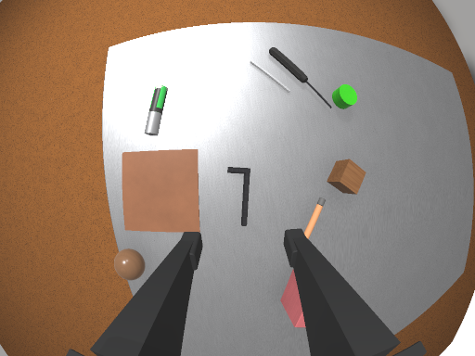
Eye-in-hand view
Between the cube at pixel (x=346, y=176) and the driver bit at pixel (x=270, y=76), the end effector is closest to the cube.
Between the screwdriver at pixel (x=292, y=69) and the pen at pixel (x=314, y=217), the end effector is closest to the pen.
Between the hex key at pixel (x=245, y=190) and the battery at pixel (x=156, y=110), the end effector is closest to the hex key.
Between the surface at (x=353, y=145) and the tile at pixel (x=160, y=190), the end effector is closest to the tile at pixel (x=160, y=190).
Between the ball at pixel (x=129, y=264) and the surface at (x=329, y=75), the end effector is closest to the ball at pixel (x=129, y=264).
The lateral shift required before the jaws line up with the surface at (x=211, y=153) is 3.8 centimeters left.
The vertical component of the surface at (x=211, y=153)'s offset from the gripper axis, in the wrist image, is 1.6 centimeters up.
